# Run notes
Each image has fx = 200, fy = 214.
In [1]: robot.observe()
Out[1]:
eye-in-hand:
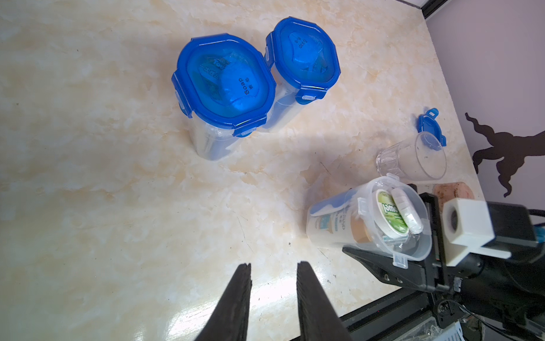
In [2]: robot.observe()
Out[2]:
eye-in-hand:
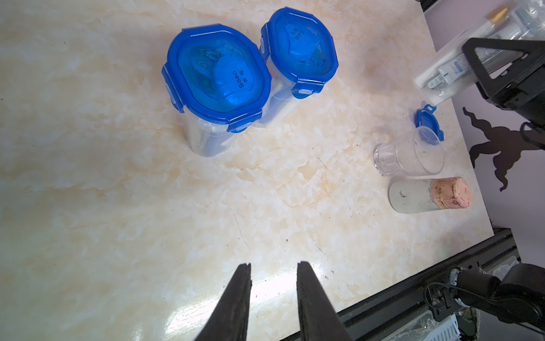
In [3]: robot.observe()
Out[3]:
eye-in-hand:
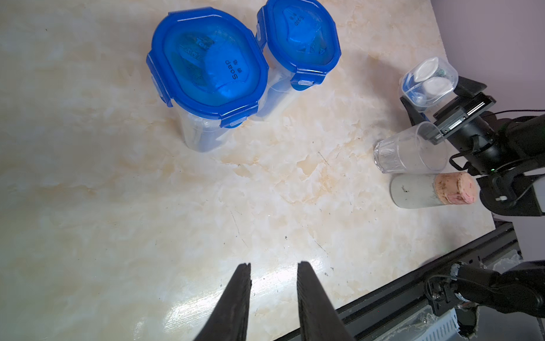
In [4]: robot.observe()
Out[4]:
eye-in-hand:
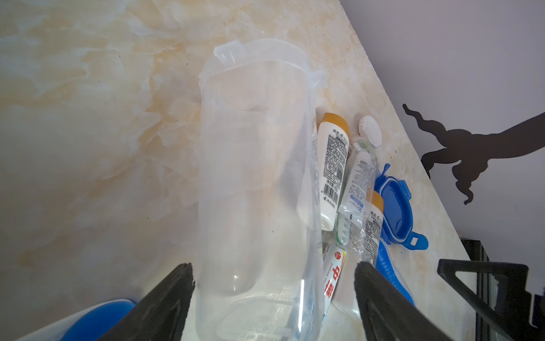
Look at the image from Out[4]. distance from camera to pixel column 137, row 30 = 140 mm
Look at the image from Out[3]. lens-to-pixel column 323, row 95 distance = 371 mm
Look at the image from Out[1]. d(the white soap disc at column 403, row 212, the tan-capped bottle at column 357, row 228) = 47 mm
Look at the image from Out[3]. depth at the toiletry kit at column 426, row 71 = 310 mm
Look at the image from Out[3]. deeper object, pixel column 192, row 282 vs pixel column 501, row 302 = pixel column 501, row 302
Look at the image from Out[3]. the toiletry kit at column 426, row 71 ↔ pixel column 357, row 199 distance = 225 mm
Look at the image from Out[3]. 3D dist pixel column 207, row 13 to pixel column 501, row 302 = 574 mm
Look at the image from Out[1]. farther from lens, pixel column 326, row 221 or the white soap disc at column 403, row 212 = pixel column 326, row 221
